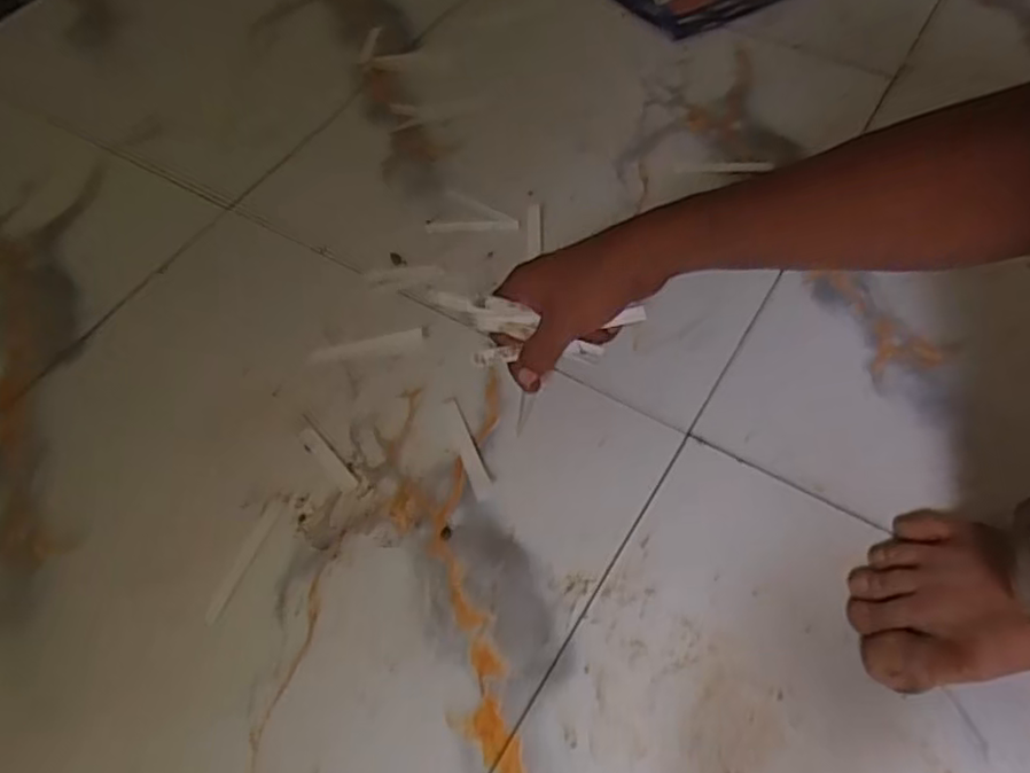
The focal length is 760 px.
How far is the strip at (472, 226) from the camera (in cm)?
71.9
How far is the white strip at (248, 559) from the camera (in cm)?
55.9
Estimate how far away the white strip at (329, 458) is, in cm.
60.0
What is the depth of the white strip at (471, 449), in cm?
60.3
